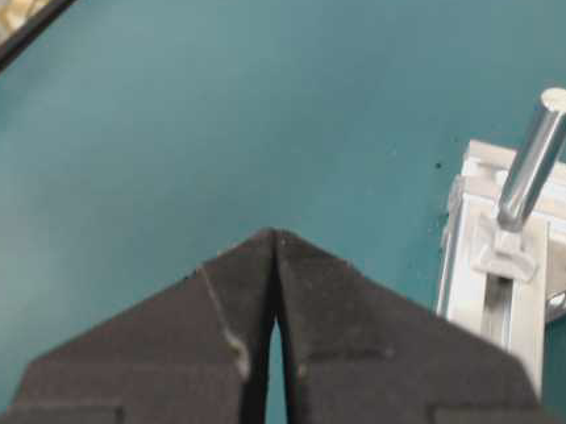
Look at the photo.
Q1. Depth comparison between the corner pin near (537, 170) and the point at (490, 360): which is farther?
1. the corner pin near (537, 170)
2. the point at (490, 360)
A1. 1

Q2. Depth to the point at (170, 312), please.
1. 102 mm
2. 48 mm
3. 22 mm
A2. 1

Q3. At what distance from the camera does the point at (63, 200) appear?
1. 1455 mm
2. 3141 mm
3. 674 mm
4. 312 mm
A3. 4

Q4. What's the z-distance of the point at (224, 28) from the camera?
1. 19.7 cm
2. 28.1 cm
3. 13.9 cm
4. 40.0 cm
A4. 4

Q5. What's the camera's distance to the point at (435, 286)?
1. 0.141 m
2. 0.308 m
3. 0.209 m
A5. 2

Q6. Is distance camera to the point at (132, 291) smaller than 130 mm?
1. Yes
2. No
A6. 2

